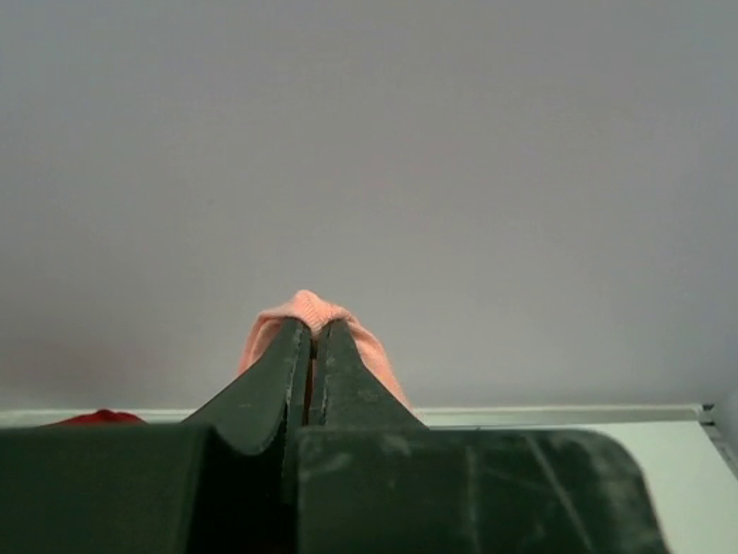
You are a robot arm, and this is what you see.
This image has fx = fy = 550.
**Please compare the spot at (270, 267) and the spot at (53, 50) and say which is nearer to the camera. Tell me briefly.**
Closer: the spot at (53, 50)

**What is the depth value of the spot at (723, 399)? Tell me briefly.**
Approximately 963 millimeters.

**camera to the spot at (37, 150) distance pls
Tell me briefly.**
476 millimeters, roughly.

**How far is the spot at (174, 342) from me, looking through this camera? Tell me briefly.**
Maybe 673 millimeters.

